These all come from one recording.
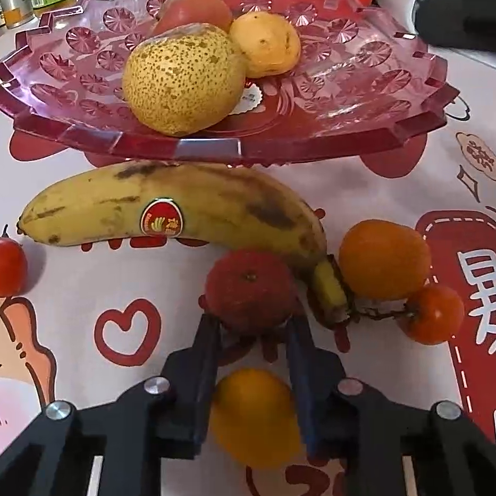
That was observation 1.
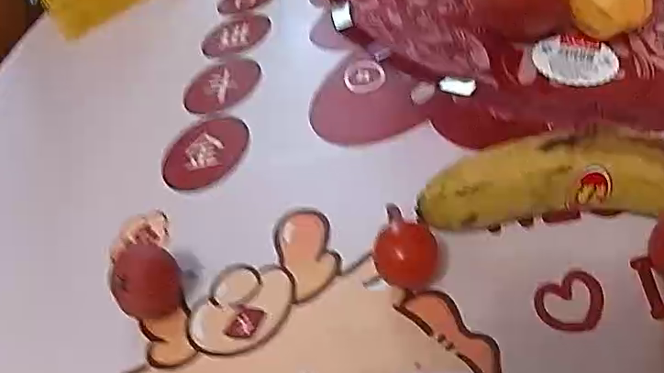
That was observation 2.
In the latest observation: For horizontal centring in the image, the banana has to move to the left.
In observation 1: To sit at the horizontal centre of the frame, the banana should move right.
